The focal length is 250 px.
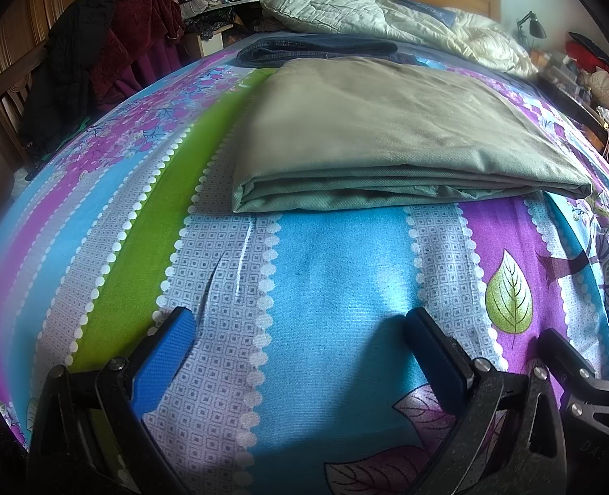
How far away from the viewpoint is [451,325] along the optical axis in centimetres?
9.9

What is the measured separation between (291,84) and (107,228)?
19.7cm

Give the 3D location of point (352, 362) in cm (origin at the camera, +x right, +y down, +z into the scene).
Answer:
(2.0, 4.7, 9.2)

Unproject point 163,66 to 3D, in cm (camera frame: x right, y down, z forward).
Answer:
(-55.7, -72.5, 66.7)

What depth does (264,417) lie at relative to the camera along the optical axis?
0.255 feet

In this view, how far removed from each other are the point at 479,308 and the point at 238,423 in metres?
0.123

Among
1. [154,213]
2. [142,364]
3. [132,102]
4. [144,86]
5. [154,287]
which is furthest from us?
[144,86]

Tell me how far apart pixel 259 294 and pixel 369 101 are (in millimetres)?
183

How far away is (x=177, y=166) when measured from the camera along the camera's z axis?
16.7 cm

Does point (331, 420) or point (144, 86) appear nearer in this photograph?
point (331, 420)

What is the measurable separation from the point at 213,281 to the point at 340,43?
0.497 m

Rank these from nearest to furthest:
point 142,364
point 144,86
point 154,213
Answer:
point 142,364 → point 154,213 → point 144,86

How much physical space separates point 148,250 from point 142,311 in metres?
0.038

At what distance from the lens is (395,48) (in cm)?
33.6

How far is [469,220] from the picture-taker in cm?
13.2

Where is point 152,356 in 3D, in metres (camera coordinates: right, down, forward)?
(-0.051, 0.037, 0.067)

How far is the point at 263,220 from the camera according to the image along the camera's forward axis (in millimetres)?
138

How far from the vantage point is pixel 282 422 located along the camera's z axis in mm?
77

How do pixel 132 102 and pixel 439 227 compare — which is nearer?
pixel 439 227

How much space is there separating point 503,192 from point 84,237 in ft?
1.013

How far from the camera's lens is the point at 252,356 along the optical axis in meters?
0.094

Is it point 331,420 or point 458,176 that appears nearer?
point 331,420

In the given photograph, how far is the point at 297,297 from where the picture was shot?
11.1 cm
